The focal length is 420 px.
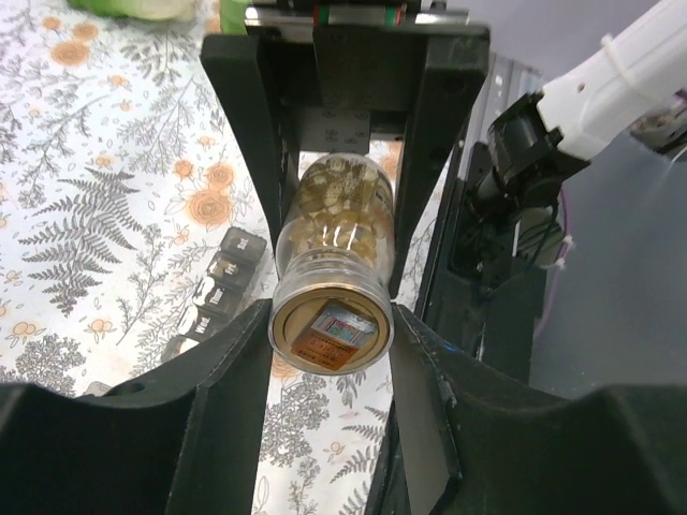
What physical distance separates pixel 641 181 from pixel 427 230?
0.35 m

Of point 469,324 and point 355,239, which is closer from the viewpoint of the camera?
point 355,239

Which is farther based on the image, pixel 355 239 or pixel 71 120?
pixel 71 120

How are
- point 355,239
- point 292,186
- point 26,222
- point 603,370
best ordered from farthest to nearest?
1. point 603,370
2. point 26,222
3. point 292,186
4. point 355,239

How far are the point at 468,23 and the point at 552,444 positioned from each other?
14.3 centimetres

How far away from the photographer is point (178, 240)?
0.41 meters

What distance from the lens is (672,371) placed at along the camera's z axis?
46.3cm

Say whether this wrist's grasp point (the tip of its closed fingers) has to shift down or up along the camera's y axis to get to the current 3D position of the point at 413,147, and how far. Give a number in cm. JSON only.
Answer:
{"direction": "up", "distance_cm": 6.4}

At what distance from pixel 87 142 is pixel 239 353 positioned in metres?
0.44

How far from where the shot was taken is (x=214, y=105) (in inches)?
19.48

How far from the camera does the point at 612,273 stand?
50.6 centimetres

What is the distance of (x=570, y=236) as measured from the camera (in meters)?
0.51

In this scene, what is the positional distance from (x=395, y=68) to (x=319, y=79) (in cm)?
3.1

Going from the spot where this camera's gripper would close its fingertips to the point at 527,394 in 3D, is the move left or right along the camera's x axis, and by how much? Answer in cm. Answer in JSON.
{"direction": "right", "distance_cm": 3.4}

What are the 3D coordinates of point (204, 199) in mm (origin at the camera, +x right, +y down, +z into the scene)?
(-136, -65, 439)

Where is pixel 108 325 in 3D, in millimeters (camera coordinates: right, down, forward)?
(-198, 56, 366)

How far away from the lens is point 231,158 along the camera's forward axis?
1.533 feet

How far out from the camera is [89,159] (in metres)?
0.43

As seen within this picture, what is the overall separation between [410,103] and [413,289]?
28.5cm

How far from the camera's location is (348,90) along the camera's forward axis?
172mm

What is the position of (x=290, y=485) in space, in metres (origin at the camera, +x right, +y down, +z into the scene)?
(-0.036, 0.183, 0.340)

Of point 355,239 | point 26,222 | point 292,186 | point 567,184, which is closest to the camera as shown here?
point 355,239

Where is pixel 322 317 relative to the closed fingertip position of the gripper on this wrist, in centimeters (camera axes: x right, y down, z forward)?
(-0.3, -0.1, -1.9)

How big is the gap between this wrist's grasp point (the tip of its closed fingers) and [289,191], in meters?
0.07

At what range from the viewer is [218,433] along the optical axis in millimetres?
80

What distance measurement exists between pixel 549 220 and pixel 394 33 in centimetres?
43.8

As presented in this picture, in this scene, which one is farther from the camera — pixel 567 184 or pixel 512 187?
pixel 567 184
